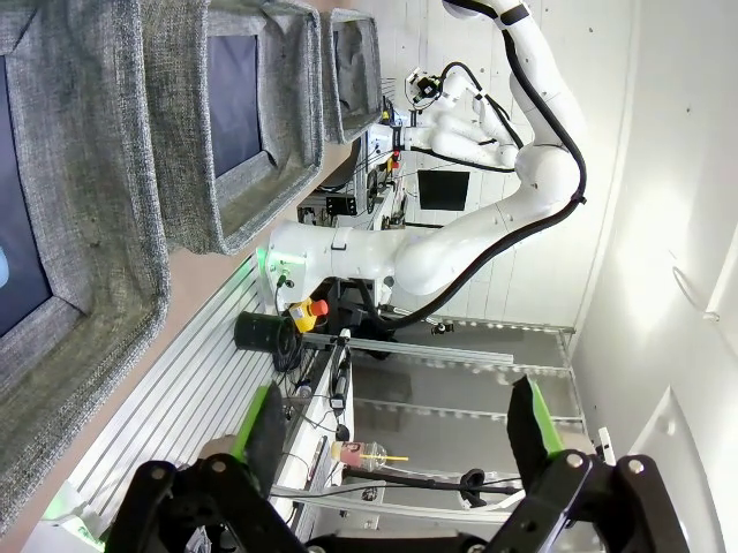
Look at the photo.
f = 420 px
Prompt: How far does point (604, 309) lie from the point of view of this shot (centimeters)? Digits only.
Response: 314.2

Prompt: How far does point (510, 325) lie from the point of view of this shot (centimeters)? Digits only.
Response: 394.3

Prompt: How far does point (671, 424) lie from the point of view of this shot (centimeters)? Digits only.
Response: 192.2

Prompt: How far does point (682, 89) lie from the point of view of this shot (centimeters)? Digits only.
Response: 195.9

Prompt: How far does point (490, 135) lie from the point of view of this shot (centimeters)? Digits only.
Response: 173.7

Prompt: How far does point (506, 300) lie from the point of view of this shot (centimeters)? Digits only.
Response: 382.0

